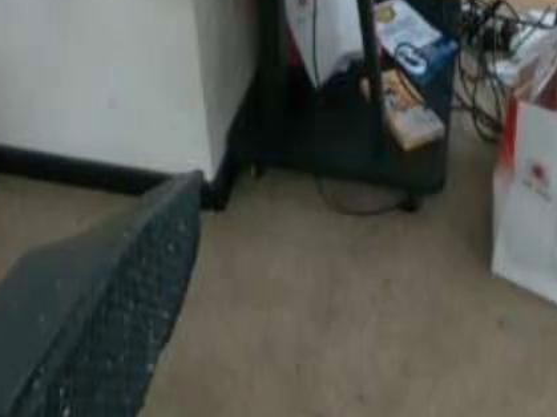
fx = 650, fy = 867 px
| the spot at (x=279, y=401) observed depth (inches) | 42.6 |
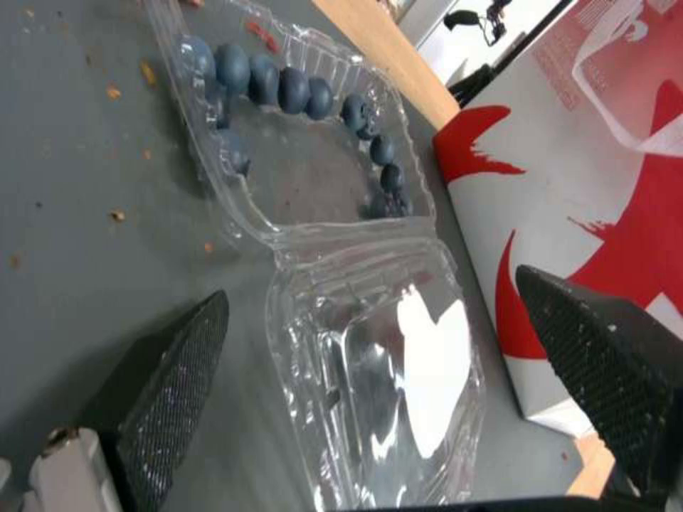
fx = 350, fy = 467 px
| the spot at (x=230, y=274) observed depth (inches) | 5.5 |
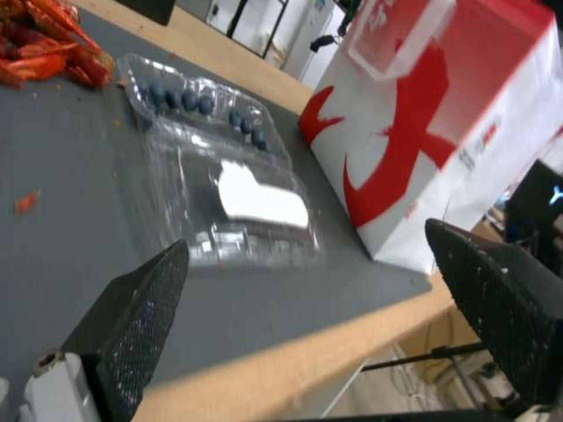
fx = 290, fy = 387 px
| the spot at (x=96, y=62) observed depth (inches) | 10.8 |
